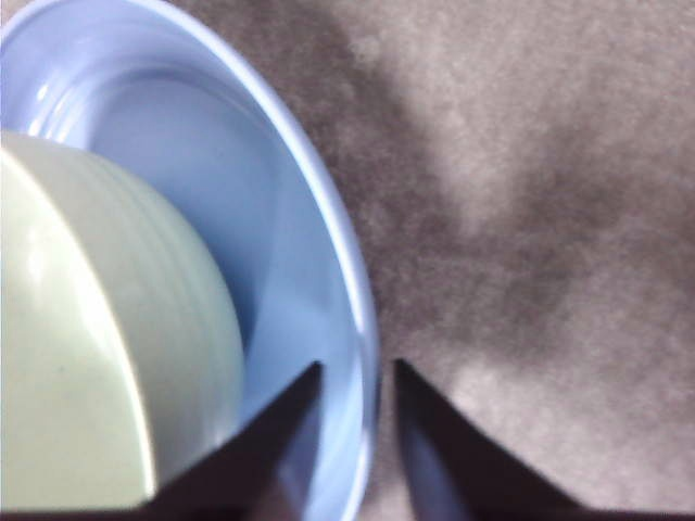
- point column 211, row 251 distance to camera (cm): 14.5
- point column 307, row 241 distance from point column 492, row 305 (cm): 5.0
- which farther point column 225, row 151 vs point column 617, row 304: point column 225, row 151
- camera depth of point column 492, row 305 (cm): 12.0
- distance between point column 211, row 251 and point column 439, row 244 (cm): 6.8
